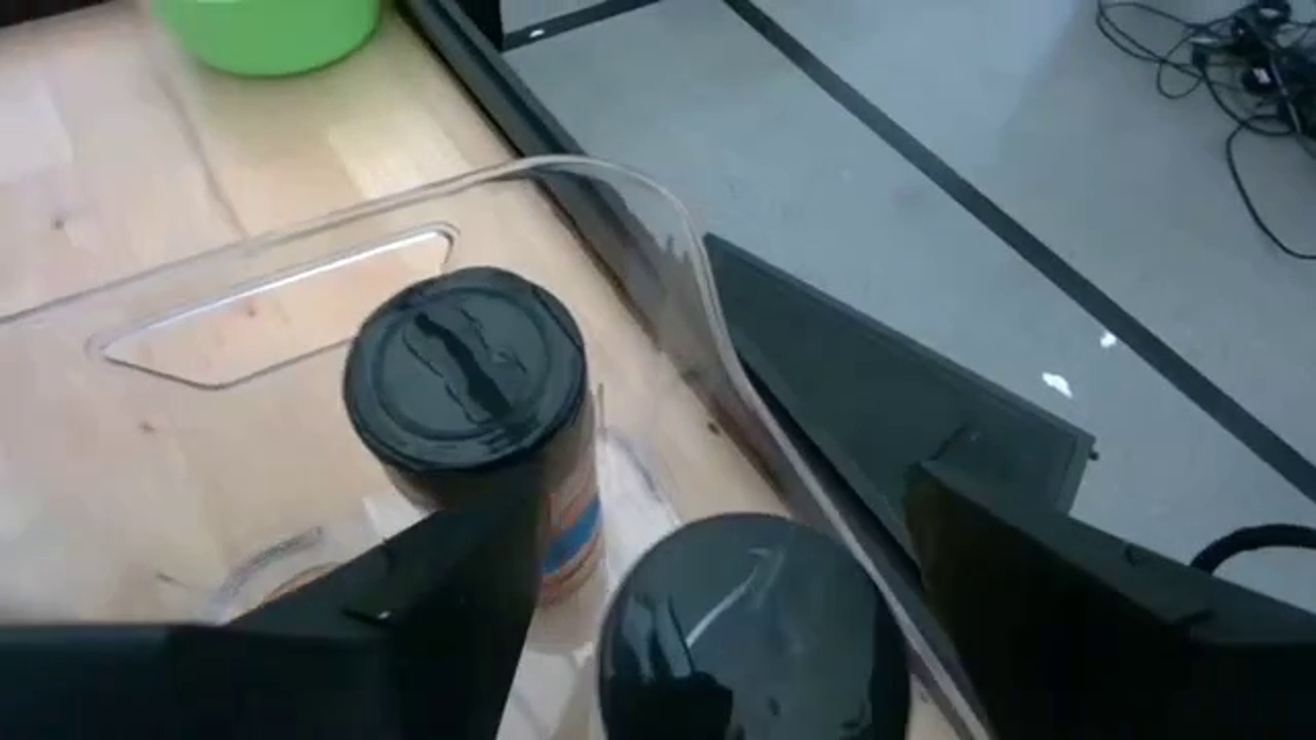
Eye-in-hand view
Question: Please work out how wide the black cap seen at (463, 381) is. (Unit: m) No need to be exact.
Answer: 0.04

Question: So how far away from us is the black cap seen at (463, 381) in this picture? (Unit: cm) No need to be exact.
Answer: 12

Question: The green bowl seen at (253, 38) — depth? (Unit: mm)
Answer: 296

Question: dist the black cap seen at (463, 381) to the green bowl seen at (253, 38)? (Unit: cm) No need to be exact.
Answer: 28

